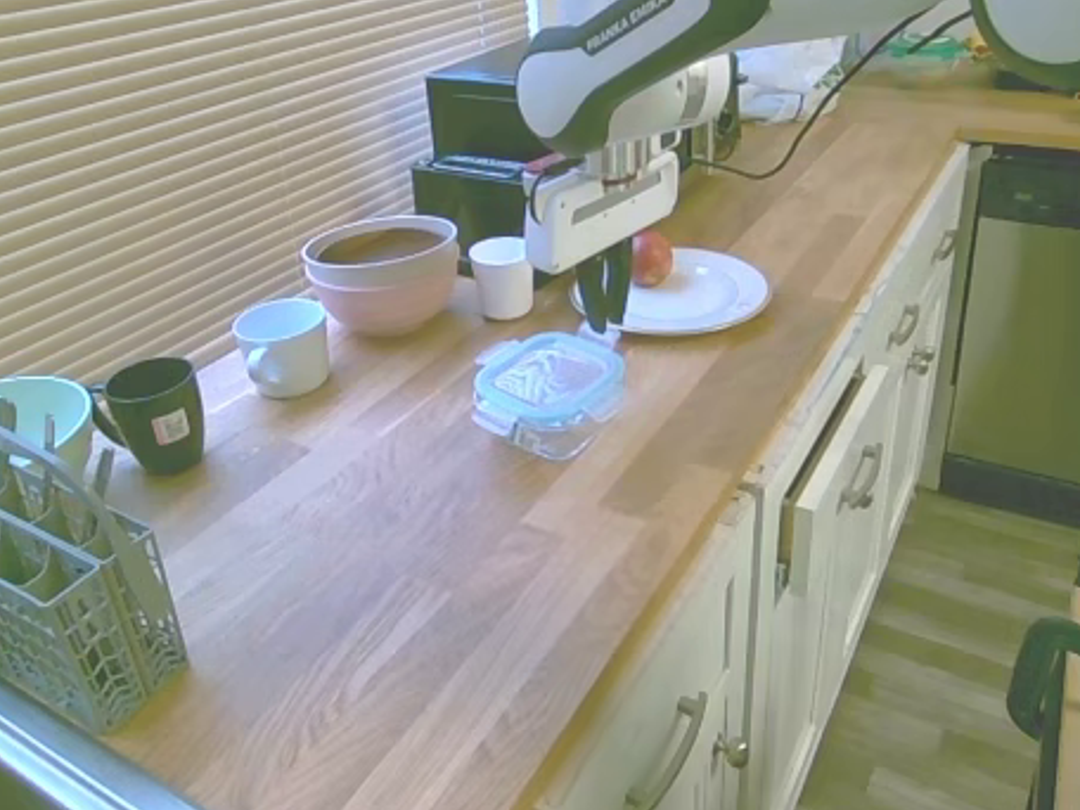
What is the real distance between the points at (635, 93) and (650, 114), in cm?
7.2
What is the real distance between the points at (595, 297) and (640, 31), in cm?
35.7
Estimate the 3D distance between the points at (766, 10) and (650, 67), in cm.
8.9
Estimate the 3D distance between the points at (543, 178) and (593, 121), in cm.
14.1
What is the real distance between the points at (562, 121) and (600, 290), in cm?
25.8
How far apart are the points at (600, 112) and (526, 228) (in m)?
0.190
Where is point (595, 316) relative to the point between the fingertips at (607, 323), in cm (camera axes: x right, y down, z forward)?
-1.3, -0.7, -1.0
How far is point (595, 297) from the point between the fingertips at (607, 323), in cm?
4.0
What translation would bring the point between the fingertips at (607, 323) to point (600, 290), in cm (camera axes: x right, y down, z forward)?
-0.9, -3.3, -3.8
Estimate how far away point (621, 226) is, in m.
0.894
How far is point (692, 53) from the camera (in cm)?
59.1
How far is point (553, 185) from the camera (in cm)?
82.4
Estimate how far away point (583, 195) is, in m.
0.837
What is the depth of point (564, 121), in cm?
69.0
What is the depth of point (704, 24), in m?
0.574
